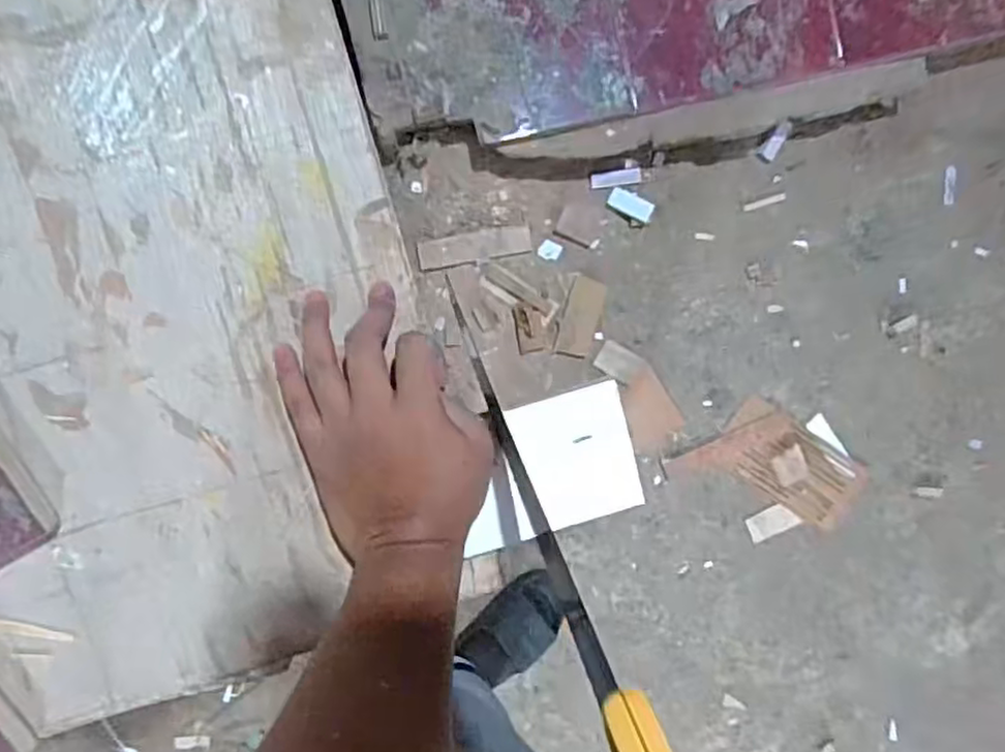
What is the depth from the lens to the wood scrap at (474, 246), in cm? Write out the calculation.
Edge pixels: (418, 258), (530, 235)
Physical span across the view ≈ 17.8 cm
Span in the image = √((530 - 418)² + (258 - 235)²) = 114 px
Focal length ≈ 710 px
Depth = focal length · physical span / span in the image = 710 · 17.8 / 114 = 110.9 cm
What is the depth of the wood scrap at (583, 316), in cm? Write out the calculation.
Edge pixels: (591, 278), (566, 356)
Physical span across the view ≈ 13.0 cm
Span in the image = √((591 - 566)² + (356 - 278)²) = 82 px
Depth = focal length · physical span / span in the image = 710 · 13.0 / 82 = 112.6 cm
